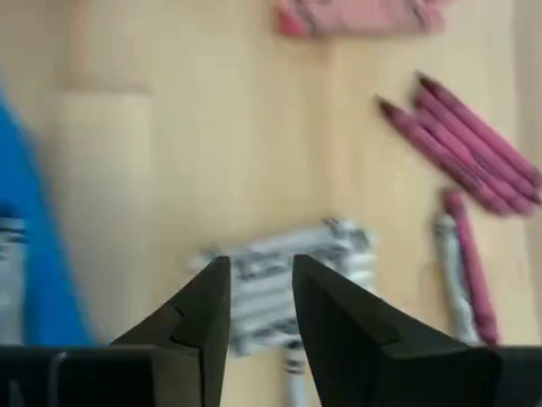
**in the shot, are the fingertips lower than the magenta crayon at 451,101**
yes

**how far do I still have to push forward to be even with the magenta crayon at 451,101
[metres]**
0.106 metres

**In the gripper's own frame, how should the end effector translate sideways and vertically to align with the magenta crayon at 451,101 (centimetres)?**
10.6 centimetres to the right; 4.0 centimetres up

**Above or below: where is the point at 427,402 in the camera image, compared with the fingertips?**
below

